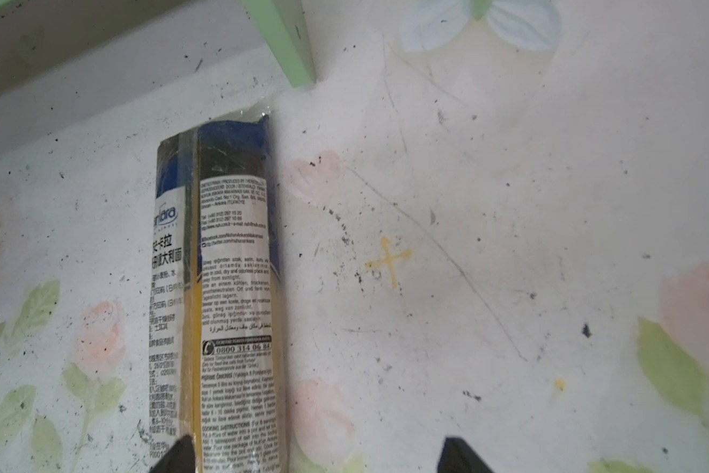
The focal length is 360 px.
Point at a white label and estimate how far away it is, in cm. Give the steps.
Pixel: (237, 366)
Edges: (201, 367), (272, 364)
Apparent span = sqrt((272 - 201)^2 + (367 - 364)^2) = 71 px
Real span: about 3.5 cm
Distance from the camera = focal length * real span / apparent span = 360 * 3.5 / 71 = 17.7 cm
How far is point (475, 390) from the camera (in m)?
0.175
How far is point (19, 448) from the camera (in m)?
0.244
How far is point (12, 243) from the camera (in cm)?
27.7
